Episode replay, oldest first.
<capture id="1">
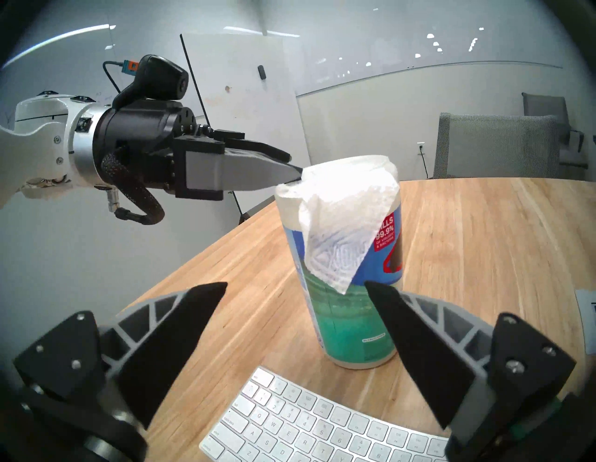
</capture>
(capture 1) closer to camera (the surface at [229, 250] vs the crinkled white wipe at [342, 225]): crinkled white wipe at [342, 225]
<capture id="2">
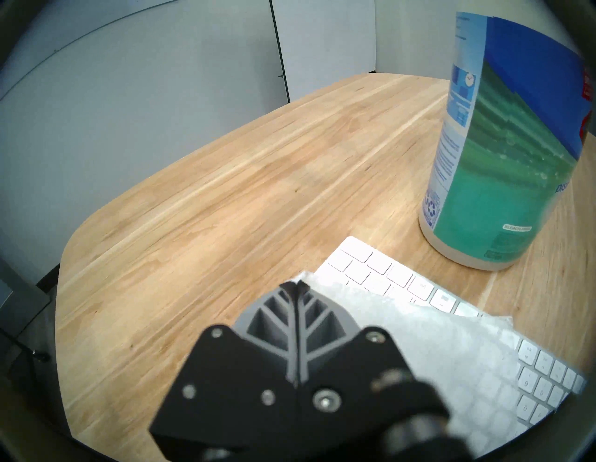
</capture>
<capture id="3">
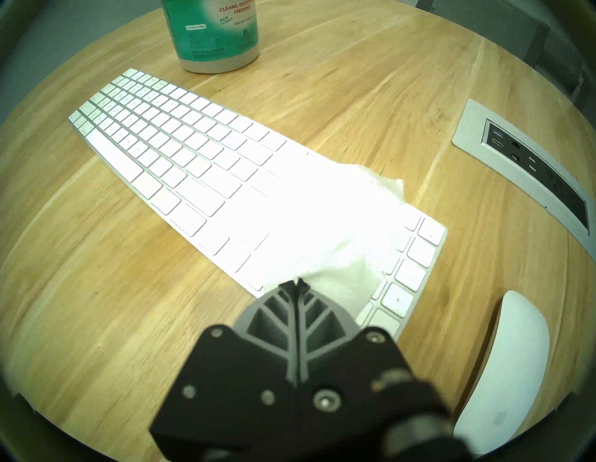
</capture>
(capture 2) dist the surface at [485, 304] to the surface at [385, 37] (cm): 274.7
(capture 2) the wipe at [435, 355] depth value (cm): 13.7
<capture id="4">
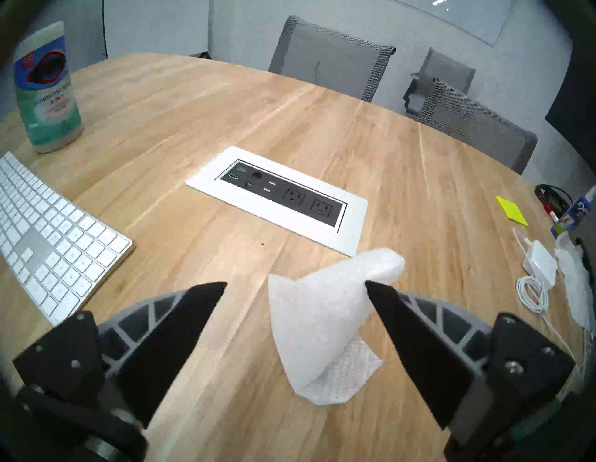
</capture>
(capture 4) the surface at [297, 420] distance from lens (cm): 15.9
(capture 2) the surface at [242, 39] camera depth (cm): 143.3
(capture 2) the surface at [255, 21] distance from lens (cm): 142.0
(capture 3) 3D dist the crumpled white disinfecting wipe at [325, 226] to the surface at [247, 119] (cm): 13.1
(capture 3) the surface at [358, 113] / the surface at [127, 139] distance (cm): 22.8
